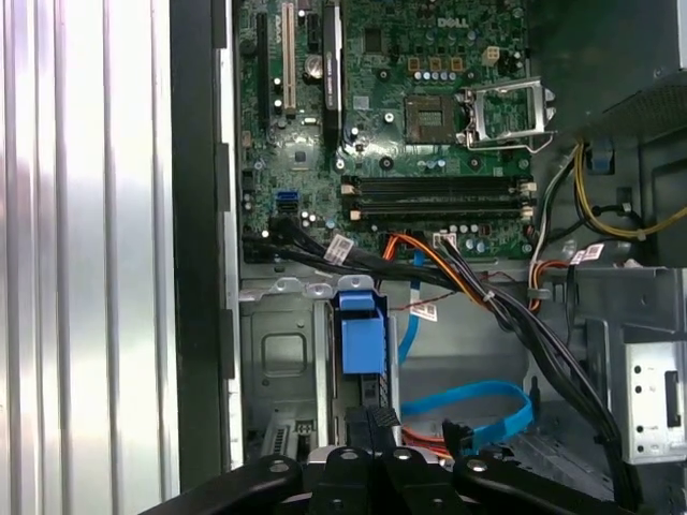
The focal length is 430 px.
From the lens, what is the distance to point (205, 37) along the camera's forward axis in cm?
19.1

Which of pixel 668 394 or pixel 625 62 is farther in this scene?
pixel 625 62

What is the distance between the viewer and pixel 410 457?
115 mm

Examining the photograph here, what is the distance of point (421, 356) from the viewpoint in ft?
1.214

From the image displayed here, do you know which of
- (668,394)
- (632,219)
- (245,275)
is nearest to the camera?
(668,394)

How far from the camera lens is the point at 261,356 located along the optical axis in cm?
35.8

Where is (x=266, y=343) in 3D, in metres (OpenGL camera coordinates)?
(-0.062, -0.069, -0.358)

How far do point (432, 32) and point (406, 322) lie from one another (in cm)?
24.6

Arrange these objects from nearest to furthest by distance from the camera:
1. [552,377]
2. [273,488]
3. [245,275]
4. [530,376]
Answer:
[273,488] → [552,377] → [530,376] → [245,275]

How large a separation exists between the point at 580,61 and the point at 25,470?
53.8cm

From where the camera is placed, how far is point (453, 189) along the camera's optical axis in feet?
1.148

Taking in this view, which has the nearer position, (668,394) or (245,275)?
(668,394)

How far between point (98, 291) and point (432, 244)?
0.279 meters

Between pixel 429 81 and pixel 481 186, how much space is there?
99mm

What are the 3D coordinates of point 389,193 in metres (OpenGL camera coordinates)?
(0.039, 0.055, -0.344)

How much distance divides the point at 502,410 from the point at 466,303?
0.101 meters

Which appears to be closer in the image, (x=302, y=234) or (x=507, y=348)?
(x=302, y=234)

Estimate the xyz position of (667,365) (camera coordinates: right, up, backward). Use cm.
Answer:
(16.5, -5.2, -21.3)

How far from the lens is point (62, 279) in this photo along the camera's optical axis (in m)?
0.353

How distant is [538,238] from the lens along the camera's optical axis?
358 millimetres

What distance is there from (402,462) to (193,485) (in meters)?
0.117

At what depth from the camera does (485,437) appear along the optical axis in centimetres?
16.8

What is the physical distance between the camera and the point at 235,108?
212mm
